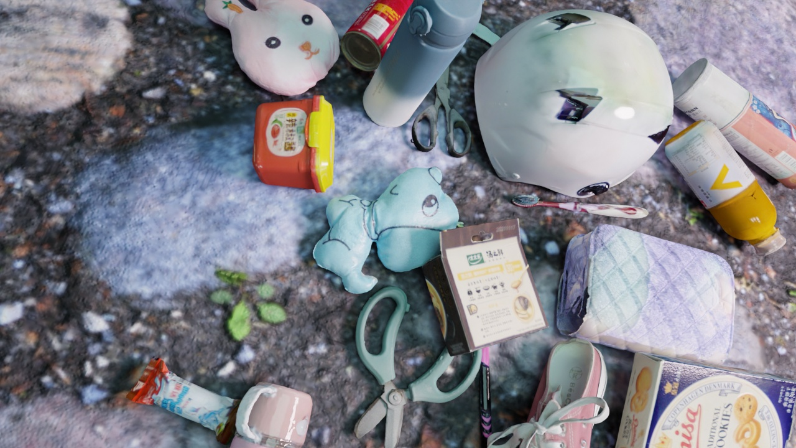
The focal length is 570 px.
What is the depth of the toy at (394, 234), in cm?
62.3
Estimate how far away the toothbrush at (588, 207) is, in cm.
70.9
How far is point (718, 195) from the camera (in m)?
0.709
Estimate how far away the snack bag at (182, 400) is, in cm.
53.8
